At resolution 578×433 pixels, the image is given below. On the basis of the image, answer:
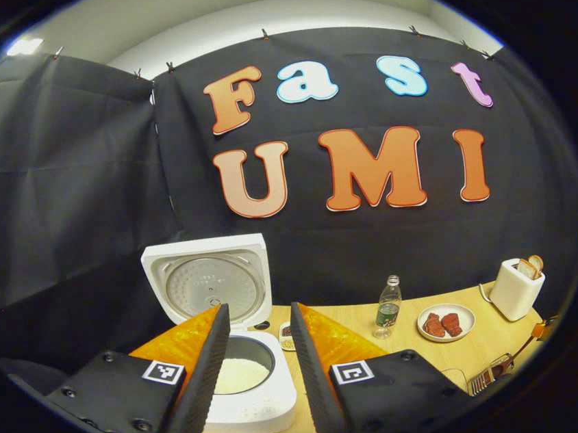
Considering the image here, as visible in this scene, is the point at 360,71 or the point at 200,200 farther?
the point at 200,200

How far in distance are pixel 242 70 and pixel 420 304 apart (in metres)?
1.337

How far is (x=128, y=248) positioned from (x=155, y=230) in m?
0.183

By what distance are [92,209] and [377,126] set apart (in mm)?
1062

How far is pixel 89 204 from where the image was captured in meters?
0.522

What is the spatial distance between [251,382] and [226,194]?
0.816 metres

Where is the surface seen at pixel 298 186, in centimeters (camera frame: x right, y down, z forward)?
(3.9, -12.8, 81.2)

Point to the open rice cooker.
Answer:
(248, 386)

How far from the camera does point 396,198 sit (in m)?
0.696

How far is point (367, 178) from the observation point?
0.714 m

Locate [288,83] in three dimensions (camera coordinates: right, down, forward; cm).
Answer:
(2.1, -62.1, 74.6)

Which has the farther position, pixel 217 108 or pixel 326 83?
pixel 217 108

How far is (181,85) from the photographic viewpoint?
0.893 meters

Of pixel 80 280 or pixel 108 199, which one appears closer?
pixel 80 280

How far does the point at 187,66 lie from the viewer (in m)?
0.858

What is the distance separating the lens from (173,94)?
2.950 ft

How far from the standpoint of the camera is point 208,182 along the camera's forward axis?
3.215 feet

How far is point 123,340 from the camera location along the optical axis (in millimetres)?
529
